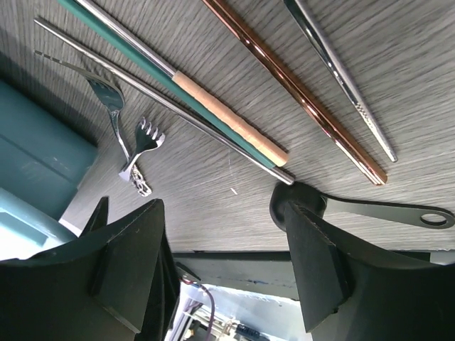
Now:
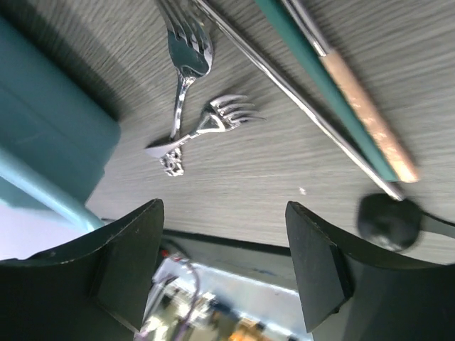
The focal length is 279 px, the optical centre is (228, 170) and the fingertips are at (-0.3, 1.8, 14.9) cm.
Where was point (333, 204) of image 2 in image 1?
[260, 200]
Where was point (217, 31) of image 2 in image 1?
[115, 74]
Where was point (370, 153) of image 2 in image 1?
[245, 146]
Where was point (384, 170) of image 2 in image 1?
[263, 158]
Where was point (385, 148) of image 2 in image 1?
[249, 140]
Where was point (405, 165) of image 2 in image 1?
[270, 151]
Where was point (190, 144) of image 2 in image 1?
[144, 165]
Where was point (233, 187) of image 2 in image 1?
[190, 197]
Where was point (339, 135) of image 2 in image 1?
[222, 136]
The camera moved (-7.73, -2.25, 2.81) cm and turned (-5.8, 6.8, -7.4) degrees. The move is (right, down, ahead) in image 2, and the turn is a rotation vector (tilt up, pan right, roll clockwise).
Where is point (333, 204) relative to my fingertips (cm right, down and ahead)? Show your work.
Match in image 1: (260, 200)
Lens distortion: small
Without the rotation = (260, 200) rotated by (5.8, -6.8, 7.4) degrees = (224, 173)
Shift in x = 224 - 333 = -109 px
Pixels from centre = 224 - 228 = -4 px
Depth = (focal length * move right - pixels from centre * move ahead) / shift = (279 * (-7.73) - (-4) * 2.81) / (-109) = (-2156.67 - (-11.24)) / (-109) = -2145.43 / (-109) = 19.7 cm
Right of the camera = (x - centre x) * depth / focal length = (333 - 228) * 19.7 / 279 = 7.4 cm
Down from the camera = (y - centre y) * depth / focal length = (204 - 170) * 19.7 / 279 = 2.4 cm
From the fingertips = (right, down, depth) - fingertips = (7.4, 2.4, 19.7) - (-0.3, 1.8, 14.9) = (7.7, 0.6, 4.8) cm
Between the fingers? no
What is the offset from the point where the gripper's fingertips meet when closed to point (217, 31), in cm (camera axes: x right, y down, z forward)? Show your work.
Match in image 1: (115, 74)
Lens distortion: small
Without the rotation = (115, 74) rotated by (5.8, -6.8, 7.4) degrees = (85, 17)
Shift in x = 85 - 217 = -132 px
Pixels from centre = 85 - 228 = -143 px
Depth = (focal length * move right - pixels from centre * move ahead) / shift = (279 * (-7.73) - (-143) * 2.81) / (-132) = (-2156.67 - (-401.83)) / (-132) = -1754.84 / (-132) = 13.3 cm
Right of the camera = (x - centre x) * depth / focal length = (217 - 228) * 13.3 / 279 = -0.5 cm
Down from the camera = (y - centre y) * depth / focal length = (31 - 170) * 13.3 / 279 = -6.6 cm
From the fingertips = (right, down, depth) - fingertips = (-0.5, -6.6, 13.3) - (-0.3, 1.8, 14.9) = (-0.2, -8.4, -1.6) cm
Between the fingers? no
